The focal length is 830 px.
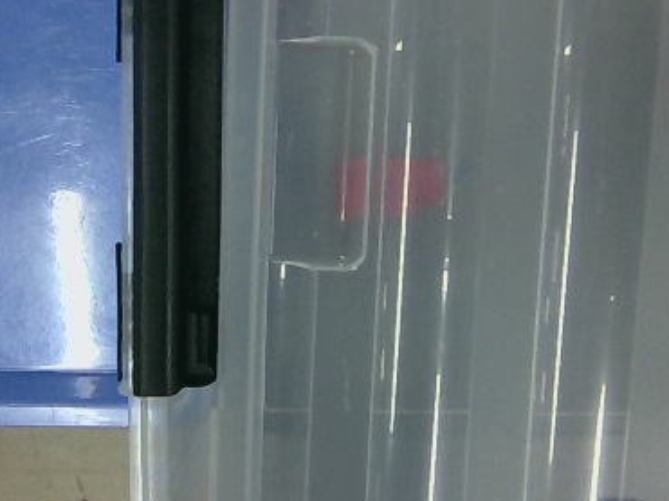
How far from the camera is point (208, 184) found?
305 mm

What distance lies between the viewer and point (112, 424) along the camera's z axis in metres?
0.466

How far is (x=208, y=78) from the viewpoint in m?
0.300

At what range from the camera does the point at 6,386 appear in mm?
470

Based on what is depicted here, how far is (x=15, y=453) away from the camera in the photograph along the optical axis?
48.7cm

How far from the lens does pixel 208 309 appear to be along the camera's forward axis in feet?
1.028

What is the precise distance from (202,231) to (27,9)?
0.225 m

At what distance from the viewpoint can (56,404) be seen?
0.463m

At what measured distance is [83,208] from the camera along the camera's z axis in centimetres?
46.7

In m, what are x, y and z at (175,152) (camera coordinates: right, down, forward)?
(-0.057, -0.035, 0.296)

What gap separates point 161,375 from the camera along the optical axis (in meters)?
0.305

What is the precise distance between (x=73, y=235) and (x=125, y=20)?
20.3cm

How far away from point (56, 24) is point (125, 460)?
0.838ft

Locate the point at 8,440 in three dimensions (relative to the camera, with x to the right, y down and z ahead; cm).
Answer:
(-19.2, 11.2, 48.6)

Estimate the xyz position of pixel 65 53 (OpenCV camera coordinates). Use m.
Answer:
(-0.150, -0.110, 0.453)

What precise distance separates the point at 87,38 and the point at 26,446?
24.0cm
